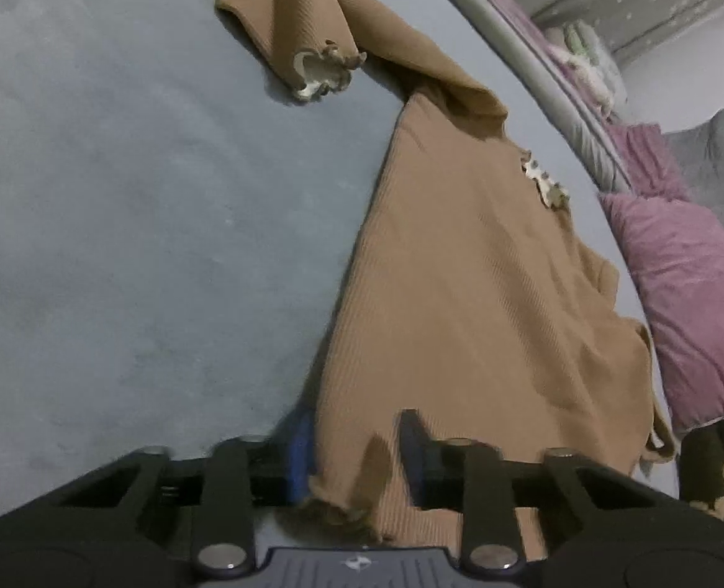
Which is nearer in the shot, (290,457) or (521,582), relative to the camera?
(521,582)

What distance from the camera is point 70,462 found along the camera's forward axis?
9.8 cm

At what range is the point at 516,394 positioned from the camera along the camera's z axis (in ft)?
0.819

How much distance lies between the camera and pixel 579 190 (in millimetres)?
847

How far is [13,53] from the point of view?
124 millimetres

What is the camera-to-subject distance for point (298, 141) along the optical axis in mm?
230

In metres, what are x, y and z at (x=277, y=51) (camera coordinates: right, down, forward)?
(-0.048, -0.141, 0.239)

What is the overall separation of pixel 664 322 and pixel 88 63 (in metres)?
0.938

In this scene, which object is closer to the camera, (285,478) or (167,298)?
(285,478)

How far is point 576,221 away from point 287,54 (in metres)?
0.578

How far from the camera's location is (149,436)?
0.118 meters

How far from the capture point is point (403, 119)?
12.57 inches

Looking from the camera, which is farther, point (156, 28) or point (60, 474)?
point (156, 28)

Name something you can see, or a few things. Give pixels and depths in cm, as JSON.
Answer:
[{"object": "small pale decoration", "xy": [546, 185], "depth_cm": 54.1}, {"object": "grey-blue bed cover", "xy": [43, 192], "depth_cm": 12.0}, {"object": "frilled hem", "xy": [341, 515], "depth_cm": 13.8}]

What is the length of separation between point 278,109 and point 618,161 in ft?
3.927

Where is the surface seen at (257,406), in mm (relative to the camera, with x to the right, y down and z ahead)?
(-35, 37, 149)

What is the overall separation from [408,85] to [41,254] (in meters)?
0.327

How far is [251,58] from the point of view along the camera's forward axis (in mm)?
234
